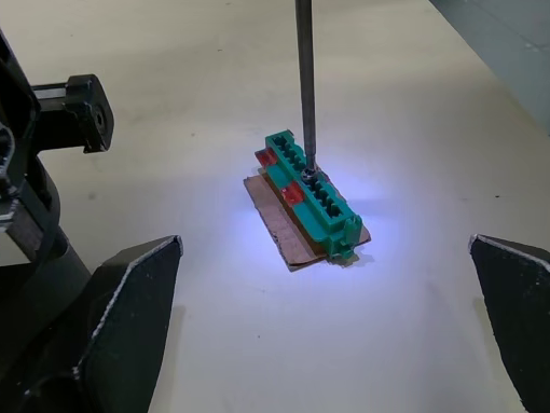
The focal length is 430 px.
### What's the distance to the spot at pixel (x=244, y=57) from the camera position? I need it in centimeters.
Roughly 19.6 cm.

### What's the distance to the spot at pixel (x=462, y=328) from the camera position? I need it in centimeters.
Roughly 10.0 cm.

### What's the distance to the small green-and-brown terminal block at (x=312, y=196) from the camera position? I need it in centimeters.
Roughly 12.0 cm.

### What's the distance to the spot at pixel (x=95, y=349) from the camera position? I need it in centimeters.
Roughly 6.0 cm.

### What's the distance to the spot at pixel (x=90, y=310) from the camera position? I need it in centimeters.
Roughly 6.6 cm.

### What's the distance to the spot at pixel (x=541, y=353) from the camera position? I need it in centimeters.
Roughly 7.0 cm.

